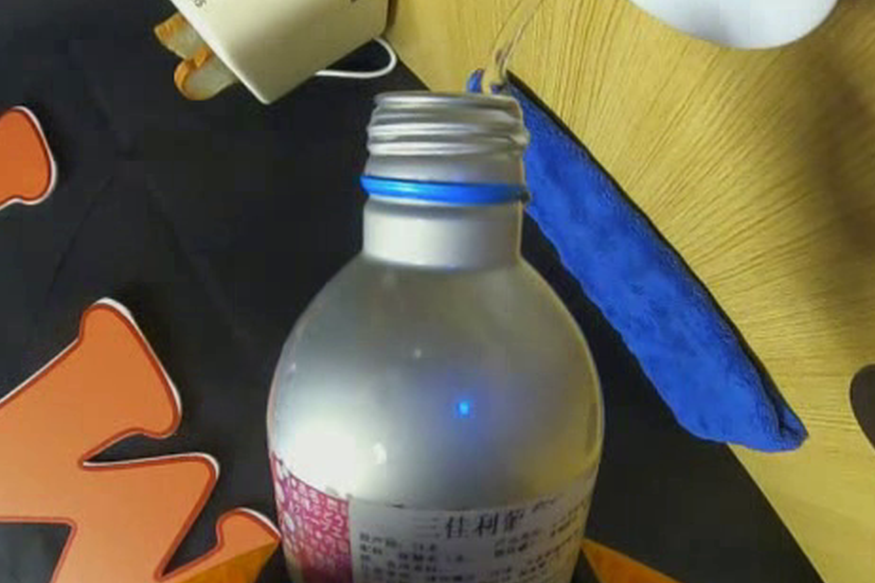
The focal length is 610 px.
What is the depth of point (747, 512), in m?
0.474
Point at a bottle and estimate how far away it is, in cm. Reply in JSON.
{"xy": [438, 388], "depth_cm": 8.6}
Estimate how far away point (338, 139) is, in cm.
57.4
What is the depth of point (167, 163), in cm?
56.2
